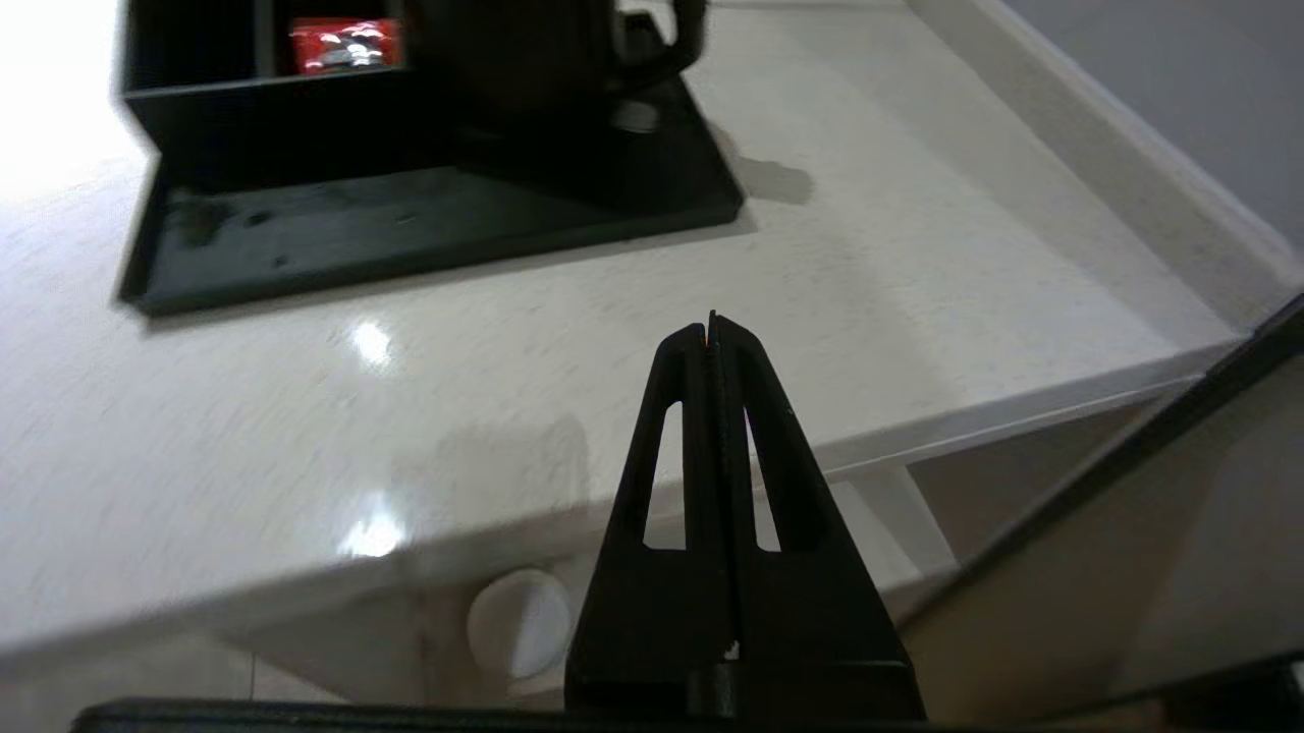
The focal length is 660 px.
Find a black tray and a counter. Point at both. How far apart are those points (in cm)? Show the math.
Black tray: at (406, 230), depth ≈ 38.5 cm
Counter: at (509, 388), depth ≈ 32.8 cm
Gap in the image plane ≈ 11.7 cm
Depth gap = 38.5 - 32.8 = 5.7 cm
Distance = √(gap in the image plane² + depth gap²) = √(11.7² + 5.7²) = 13.0 cm
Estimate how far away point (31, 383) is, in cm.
31.6
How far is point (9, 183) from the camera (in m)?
0.389
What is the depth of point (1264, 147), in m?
0.364
